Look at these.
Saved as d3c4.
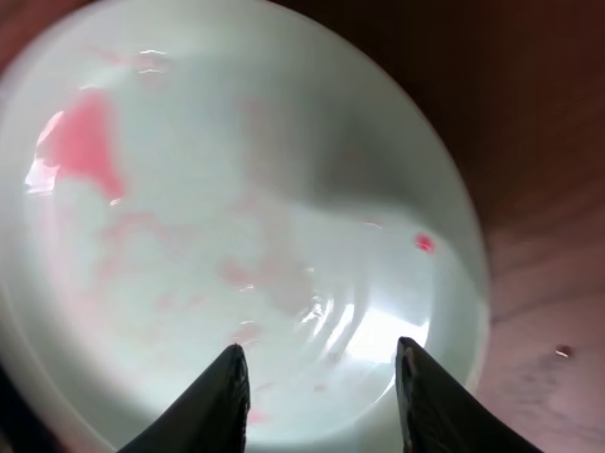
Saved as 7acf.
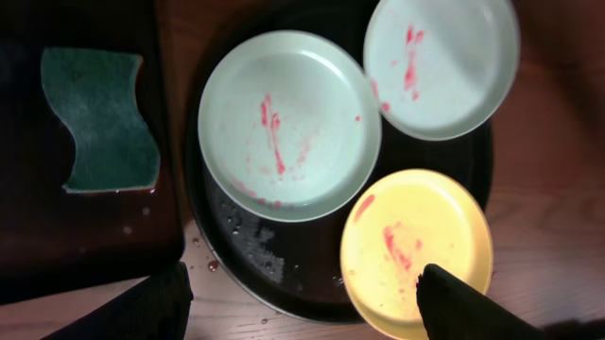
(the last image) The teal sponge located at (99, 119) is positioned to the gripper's left.
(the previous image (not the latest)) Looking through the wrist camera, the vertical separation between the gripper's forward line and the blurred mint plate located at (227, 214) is 1.3 cm up.
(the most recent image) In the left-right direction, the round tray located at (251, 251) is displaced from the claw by 5.3 cm to the left.
